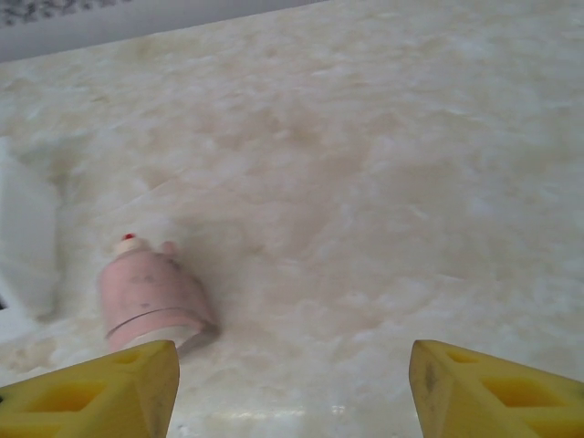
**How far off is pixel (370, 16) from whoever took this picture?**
Close to 17.4 in.

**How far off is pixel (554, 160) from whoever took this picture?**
Close to 12.5 in.

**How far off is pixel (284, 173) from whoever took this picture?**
Close to 14.1 in.

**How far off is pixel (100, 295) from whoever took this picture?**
Close to 9.6 in.

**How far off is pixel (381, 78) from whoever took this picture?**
Close to 15.5 in.

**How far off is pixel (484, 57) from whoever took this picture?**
Close to 15.0 in.

